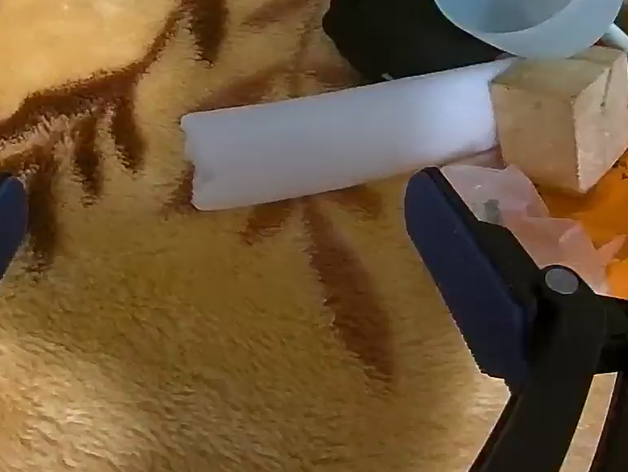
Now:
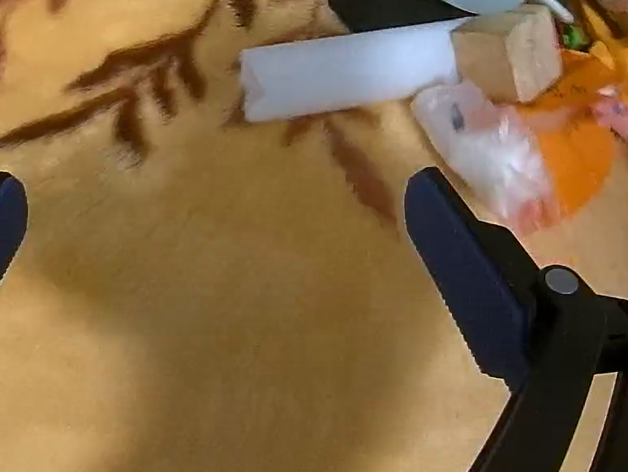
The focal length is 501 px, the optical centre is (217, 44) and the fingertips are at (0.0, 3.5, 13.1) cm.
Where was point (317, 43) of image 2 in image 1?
[297, 103]
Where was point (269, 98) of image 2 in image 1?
[223, 181]
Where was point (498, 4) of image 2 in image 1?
[560, 47]
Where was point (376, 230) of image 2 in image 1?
[361, 386]
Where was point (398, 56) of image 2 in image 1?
[415, 116]
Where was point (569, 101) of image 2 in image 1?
out of view
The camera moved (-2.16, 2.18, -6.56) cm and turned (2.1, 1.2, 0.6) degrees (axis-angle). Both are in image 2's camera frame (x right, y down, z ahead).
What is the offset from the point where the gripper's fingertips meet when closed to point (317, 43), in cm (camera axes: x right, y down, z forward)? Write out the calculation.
Same point in image 1: (297, 103)
Lens distortion: small
With the camera's turn undone = (297, 103) rotated by (-2.1, -1.2, -0.6) degrees = (287, 121)
Disparity in y = 121 - 43 = 78 px
Pixels from centre = 121 - 44 = 77 px
Depth = (focal length * move down - pixels from centre * move ahead) / disparity = (501 * 2.18 - 77 * (-6.56)) / 78 = (1092.18 - (-505.12)) / 78 = 1597.3 / 78 = 20.5 cm
Right of the camera = (x - centre x) * depth / focal length = (317 - 217) * 20.5 / 501 = 4.1 cm
Down from the camera = (y - centre y) * depth / focal length = (43 - 44) * 20.5 / 501 = 0.0 cm
From the fingertips = (right, down, depth) - fingertips = (4.1, 0.0, 20.5) - (0.0, 3.5, 13.1) = (4.1, -3.5, 7.4) cm
Between the fingers? no
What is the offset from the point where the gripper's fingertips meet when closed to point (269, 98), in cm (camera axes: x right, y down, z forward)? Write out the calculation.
Same point in image 1: (223, 181)
Lens distortion: small
With the camera's turn undone = (223, 181) rotated by (-2.1, -1.2, -0.6) degrees = (214, 201)
Disparity in y = 201 - 98 = 103 px
Pixels from centre = 201 - 44 = 157 px
Depth = (focal length * move down - pixels from centre * move ahead) / disparity = (501 * 2.18 - 157 * (-6.56)) / 103 = (1092.18 - (-1029.92)) / 103 = 2122.1 / 103 = 20.6 cm
Right of the camera = (x - centre x) * depth / focal length = (269 - 217) * 20.6 / 501 = 2.1 cm
Down from the camera = (y - centre y) * depth / focal length = (98 - 44) * 20.6 / 501 = 2.2 cm
From the fingertips = (right, down, depth) - fingertips = (2.1, 2.2, 20.6) - (0.0, 3.5, 13.1) = (2.1, -1.3, 7.5) cm
Between the fingers? no
